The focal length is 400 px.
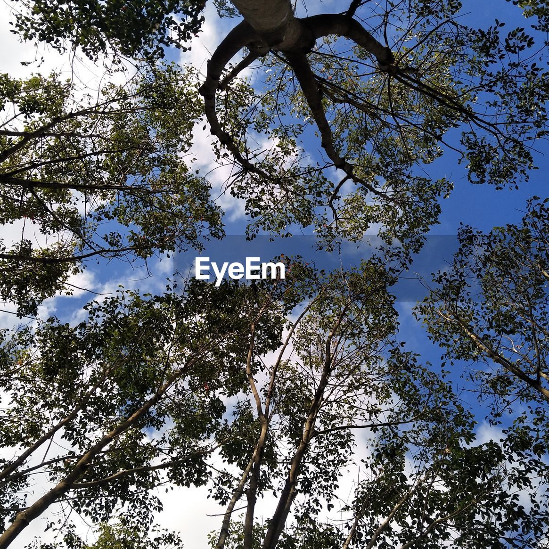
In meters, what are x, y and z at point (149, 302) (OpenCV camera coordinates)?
(-2.91, 0.65, 9.16)

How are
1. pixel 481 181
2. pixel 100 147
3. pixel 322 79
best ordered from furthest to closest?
pixel 100 147 → pixel 481 181 → pixel 322 79

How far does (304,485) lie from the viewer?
877cm

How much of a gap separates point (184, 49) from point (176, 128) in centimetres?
288

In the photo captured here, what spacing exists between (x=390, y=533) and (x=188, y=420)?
4.75 m

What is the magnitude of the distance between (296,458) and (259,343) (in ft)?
11.0

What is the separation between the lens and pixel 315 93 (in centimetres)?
381

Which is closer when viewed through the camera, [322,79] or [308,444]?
[322,79]

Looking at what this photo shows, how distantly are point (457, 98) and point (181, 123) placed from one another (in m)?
4.93

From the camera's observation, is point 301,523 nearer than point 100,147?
No

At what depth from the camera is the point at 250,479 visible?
692 centimetres

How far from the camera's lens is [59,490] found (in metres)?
6.75

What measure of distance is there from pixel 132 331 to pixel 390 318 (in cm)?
598

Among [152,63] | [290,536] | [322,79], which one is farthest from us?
[290,536]

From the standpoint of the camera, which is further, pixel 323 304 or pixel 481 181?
pixel 323 304

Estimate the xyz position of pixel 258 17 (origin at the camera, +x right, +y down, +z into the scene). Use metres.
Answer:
(-0.11, -1.81, 2.78)

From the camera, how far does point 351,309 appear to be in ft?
31.4

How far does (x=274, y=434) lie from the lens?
30.8ft

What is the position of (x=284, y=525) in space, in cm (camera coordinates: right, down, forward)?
(16, 424, 680)

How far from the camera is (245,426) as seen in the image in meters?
9.58

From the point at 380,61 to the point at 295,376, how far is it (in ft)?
26.2

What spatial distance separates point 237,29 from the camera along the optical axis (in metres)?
3.38

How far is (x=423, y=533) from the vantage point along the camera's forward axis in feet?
22.5
